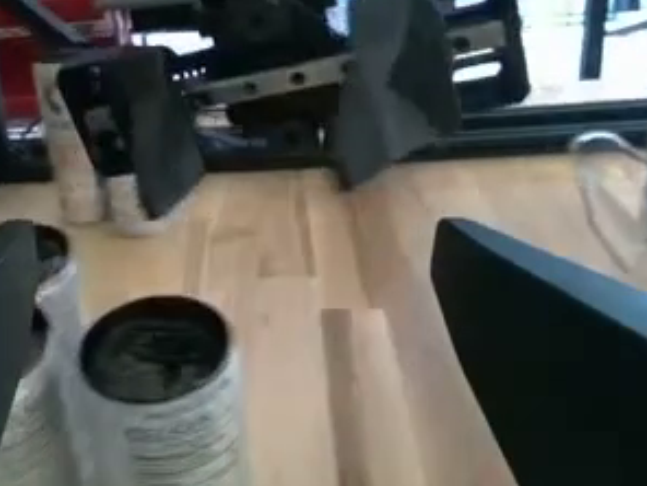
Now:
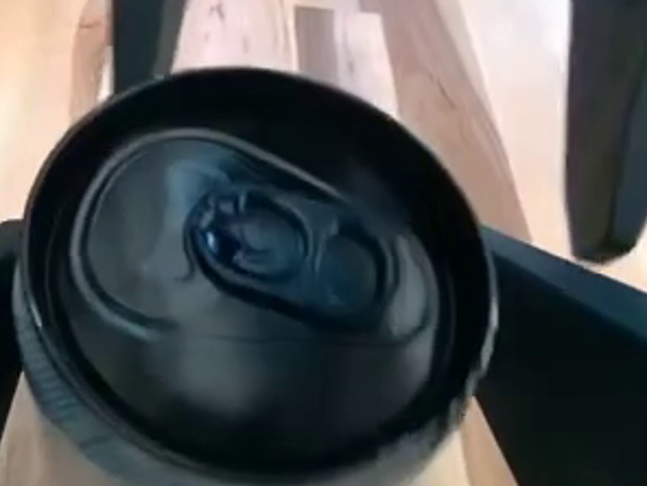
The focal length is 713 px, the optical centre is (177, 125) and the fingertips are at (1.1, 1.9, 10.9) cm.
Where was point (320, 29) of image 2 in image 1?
[340, 324]
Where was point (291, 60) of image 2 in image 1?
[319, 347]
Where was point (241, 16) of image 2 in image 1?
[282, 322]
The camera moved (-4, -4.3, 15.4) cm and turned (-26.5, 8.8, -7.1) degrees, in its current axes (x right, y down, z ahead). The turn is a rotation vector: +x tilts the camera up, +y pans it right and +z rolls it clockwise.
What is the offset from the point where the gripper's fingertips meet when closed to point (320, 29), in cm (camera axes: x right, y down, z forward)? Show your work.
Same point in image 1: (340, 324)
Lens distortion: small
Without the rotation = (340, 324) rotated by (26.5, -8.8, 7.1) degrees = (219, -2)
Disparity in x = 219 - 320 = -101 px
Pixels from centre = 219 - 177 = 42 px
Depth = (focal length * move right - pixels from centre * move ahead) / disparity = (713 * (-4) - 42 * 15.4) / (-101) = (-2852 - 646.8) / (-101) = -3498.8 / (-101) = 34.6 cm
Right of the camera = (x - centre x) * depth / focal length = (320 - 177) * 34.6 / 713 = 6.9 cm
Down from the camera = (y - centre y) * depth / focal length = (29 - 125) * 34.6 / 713 = -4.7 cm
From the fingertips = (right, down, depth) - fingertips = (6.9, -4.7, 34.6) - (1.1, 1.9, 10.9) = (5.8, -6.6, 23.7) cm
Between the fingers? no
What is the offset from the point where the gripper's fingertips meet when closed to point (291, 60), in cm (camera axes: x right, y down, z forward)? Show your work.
Same point in image 1: (319, 347)
Lens distortion: small
Without the rotation = (319, 347) rotated by (26.5, -8.8, 7.1) degrees = (196, 17)
Disparity in x = 196 - 291 = -95 px
Pixels from centre = 196 - 177 = 19 px
Depth = (focal length * move right - pixels from centre * move ahead) / disparity = (713 * (-4) - 19 * 15.4) / (-95) = (-2852 - 292.6) / (-95) = -3144.6 / (-95) = 33.1 cm
Right of the camera = (x - centre x) * depth / focal length = (291 - 177) * 33.1 / 713 = 5.3 cm
Down from the camera = (y - centre y) * depth / focal length = (60 - 125) * 33.1 / 713 = -3.0 cm
From the fingertips = (right, down, depth) - fingertips = (5.3, -3.0, 33.1) - (1.1, 1.9, 10.9) = (4.2, -4.9, 22.2) cm
Between the fingers? no
